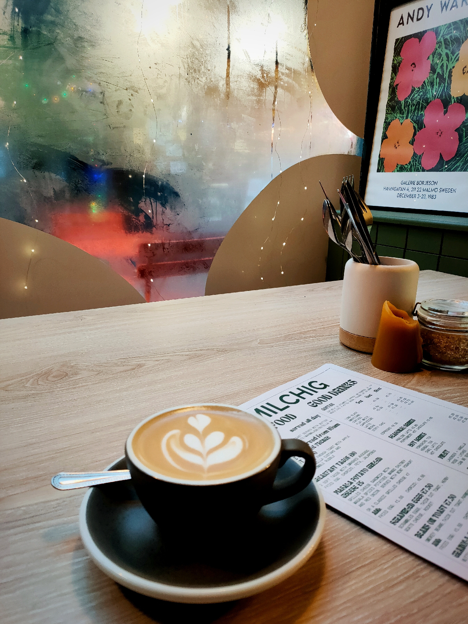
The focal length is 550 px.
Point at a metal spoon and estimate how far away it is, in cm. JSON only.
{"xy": [88, 479], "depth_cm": 37.7}
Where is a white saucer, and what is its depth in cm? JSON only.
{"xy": [188, 571], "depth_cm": 31.5}
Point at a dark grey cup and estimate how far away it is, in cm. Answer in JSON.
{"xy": [219, 495], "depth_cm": 31.7}
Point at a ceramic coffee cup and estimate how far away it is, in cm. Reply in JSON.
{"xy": [211, 465], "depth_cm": 34.2}
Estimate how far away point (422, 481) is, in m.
0.435
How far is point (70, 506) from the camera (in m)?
0.412
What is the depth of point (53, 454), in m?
0.478
